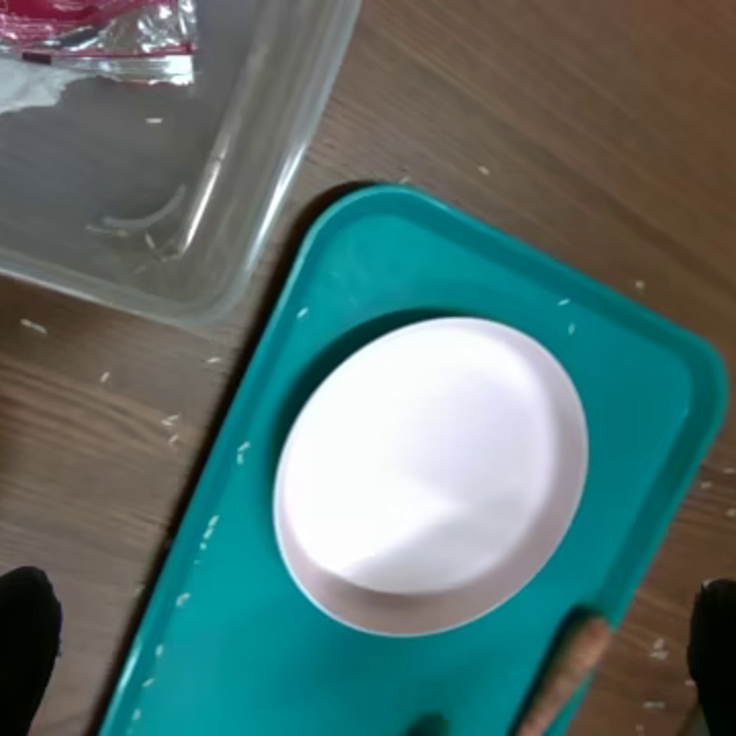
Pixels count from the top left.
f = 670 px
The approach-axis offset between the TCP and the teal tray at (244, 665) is 0.192 m.
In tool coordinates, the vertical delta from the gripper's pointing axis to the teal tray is 0.243 m down.
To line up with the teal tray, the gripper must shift left.
